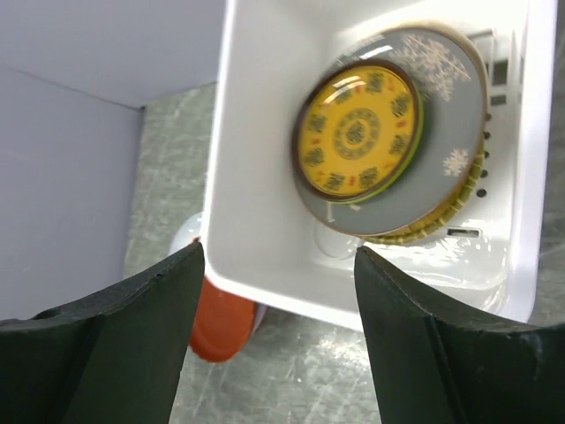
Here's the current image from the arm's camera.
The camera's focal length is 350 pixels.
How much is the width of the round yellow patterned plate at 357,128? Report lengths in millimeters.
149 mm
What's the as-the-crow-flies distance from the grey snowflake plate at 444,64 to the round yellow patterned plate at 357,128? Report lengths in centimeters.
9.8 cm
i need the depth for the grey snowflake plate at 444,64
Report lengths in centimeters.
30.9 cm
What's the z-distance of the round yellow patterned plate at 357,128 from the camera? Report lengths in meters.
0.363 m
